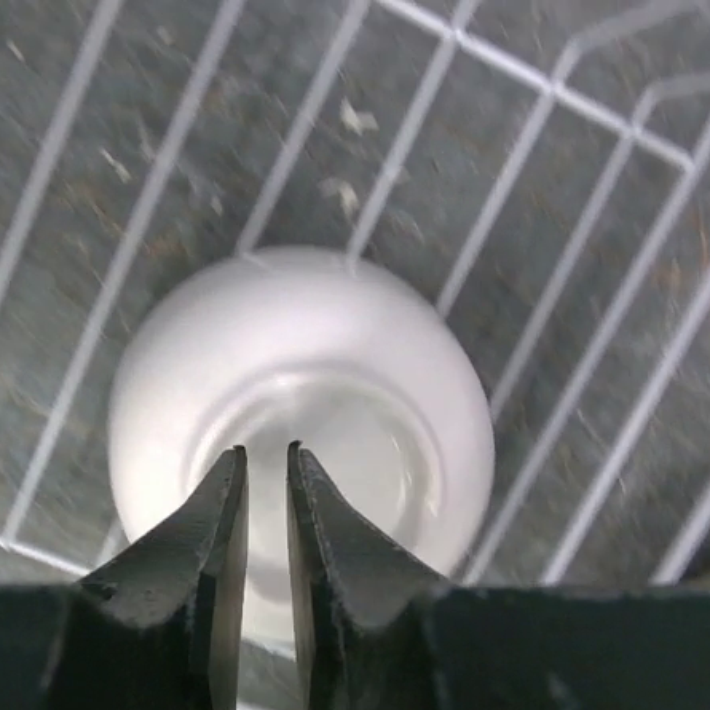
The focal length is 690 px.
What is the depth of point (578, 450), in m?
0.244
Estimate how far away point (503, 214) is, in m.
0.228
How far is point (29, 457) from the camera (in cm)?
23.0
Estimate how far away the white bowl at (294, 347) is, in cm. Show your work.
Actual size ≈ 9.5 cm
Edge pixels: (119, 514), (466, 358)
Size in pixels = √((466 - 119)² + (514 - 358)²) = 380 px
Depth = focal length · actual size / size in pixels = 690 · 9.5 / 380 = 17.2 cm
